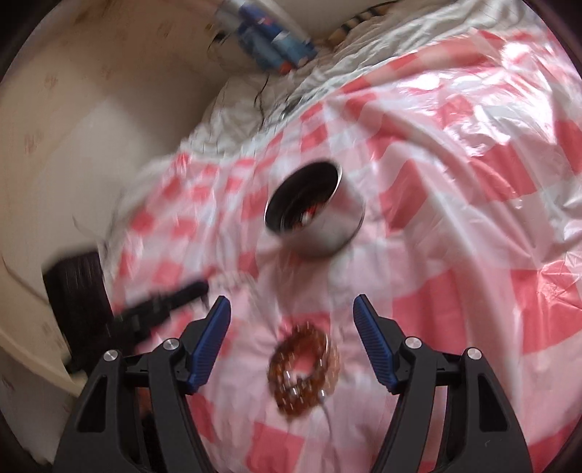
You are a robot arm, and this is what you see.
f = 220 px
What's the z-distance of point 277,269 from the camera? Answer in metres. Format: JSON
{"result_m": 0.257}

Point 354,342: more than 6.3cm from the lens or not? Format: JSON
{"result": true}

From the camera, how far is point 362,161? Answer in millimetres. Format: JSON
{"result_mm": 255}

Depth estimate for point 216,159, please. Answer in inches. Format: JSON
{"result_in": 24.9}

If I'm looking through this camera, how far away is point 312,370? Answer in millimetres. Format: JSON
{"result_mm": 156}

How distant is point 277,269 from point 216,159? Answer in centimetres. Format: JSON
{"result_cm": 52.0}

